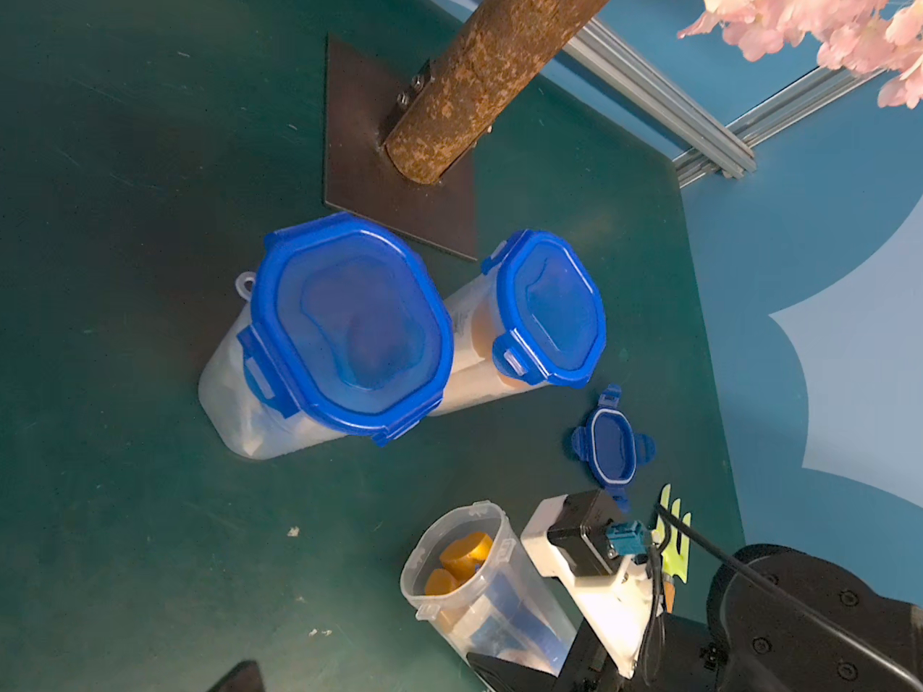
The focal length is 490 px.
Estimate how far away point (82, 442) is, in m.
0.243
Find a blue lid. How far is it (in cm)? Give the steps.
Pixel: (347, 339)
Opposite edges: (252, 296), (453, 355)
Size in the image = sqrt((453 - 252)^2 + (355 - 296)^2) = 209 px
Real size: about 8.4 cm
Depth = focal length * real size / size in the image = 490 * 8.4 / 209 = 19.7 cm
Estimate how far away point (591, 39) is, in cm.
50.0
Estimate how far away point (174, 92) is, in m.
0.300
